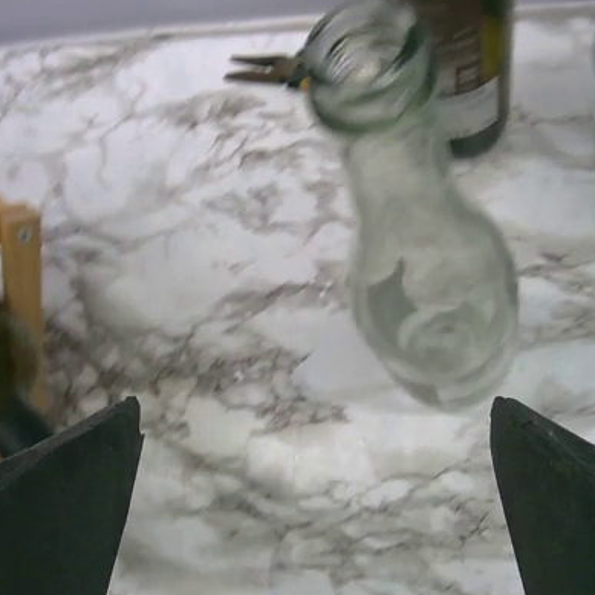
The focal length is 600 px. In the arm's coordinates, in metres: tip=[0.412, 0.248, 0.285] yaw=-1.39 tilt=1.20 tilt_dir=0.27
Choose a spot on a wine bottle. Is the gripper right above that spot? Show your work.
Wine bottle: pixel (462, 3)
Going straight down, the gripper lands at: (431, 488)
Offset right in the image ≈ 0.049 m
Offset up in the image ≈ 0.228 m
Image right, in the arm's axes = (cos(yaw), sin(yaw)) = (cos(-1.39), sin(-1.39)) = (0.180, -0.984)
Image up, in the arm's axes = (-sin(yaw), cos(yaw)) = (0.984, 0.180)
Move = offset right × image right + offset up × image up = 0.049 × (0.180, -0.984) + 0.228 × (0.984, 0.180) = (0.233, -0.007) m
Goal = tip + move = (0.412, 0.248) + (0.233, -0.007) = (0.645, 0.241) m
Length of the move = √(0.233² + (-0.007)²) = 0.233 m
Lined up (within 0.02 m)? 0.233 ≥ 0.02, so no
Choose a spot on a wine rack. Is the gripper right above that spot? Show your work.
Wine rack: pixel (0, 225)
Going straight down, the gripper lands at: (431, 488)
Offset right in the image ≈ -0.203 m
Offset up in the image ≈ 0.133 m
Image right, in the arm's axes = (cos(yaw), sin(yaw)) = (cos(-1.39), sin(-1.39)) = (0.180, -0.984)
Image up, in the arm's axes = (-sin(yaw), cos(yaw)) = (0.984, 0.180)
Move = offset right × image right + offset up × image up = -0.203 × (0.180, -0.984) + 0.133 × (0.984, 0.180) = (0.094, 0.224) m
Goal = tip + move = (0.412, 0.248) + (0.094, 0.224) = (0.506, 0.472) m
Length of the move = √(0.094² + 0.224²) = 0.243 m
Lined up (within 0.02 m)? 0.243 ≥ 0.02, so no
